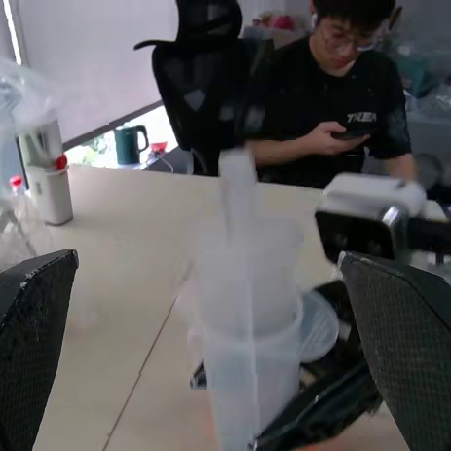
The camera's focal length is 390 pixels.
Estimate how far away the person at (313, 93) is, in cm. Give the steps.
Physical span ≈ 43.5 cm
Opposite edges: (244, 99), (403, 87)
Span in pixels = √((403 - 244)² + (99 - 87)²) = 159 px
Depth = focal length × physical span / span in pixels = 390 × 43.5 / 159 = 106.7 cm
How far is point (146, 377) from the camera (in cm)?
38.3
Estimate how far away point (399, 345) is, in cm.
7.7
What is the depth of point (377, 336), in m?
0.09
